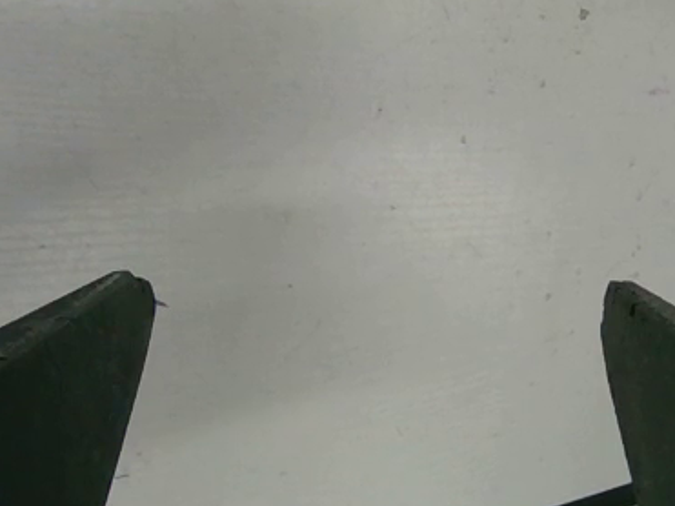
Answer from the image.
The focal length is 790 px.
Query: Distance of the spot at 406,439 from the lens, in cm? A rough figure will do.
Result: 31 centimeters
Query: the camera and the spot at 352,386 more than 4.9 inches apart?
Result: yep
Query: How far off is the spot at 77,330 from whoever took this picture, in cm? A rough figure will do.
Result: 12 centimeters
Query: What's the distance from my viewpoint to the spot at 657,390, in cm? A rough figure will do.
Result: 11 centimeters
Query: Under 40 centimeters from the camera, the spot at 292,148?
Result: yep
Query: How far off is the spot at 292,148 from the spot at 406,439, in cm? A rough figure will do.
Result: 13 centimeters
